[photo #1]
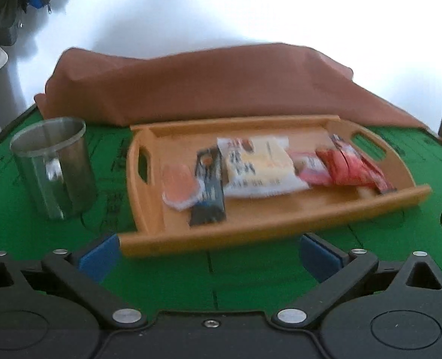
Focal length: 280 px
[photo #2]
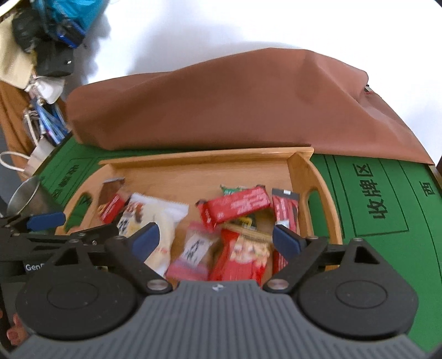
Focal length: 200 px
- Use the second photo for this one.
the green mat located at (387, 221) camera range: 20.5 centimetres
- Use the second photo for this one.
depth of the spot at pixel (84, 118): 38.0 centimetres
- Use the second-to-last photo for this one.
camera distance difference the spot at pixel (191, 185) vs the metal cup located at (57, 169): 6.9 centimetres
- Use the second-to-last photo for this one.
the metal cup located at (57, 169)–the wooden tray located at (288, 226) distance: 22.4 centimetres
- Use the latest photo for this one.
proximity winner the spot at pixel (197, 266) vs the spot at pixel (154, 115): The spot at pixel (197, 266)
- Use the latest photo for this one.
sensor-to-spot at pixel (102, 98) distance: 42.7 centimetres
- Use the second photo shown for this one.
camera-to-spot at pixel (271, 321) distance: 4.0 centimetres
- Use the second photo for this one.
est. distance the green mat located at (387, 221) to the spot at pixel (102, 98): 61.6 centimetres
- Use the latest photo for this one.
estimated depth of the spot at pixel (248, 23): 58.8 centimetres
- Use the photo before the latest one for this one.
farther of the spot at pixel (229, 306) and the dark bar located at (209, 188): The dark bar located at (209, 188)
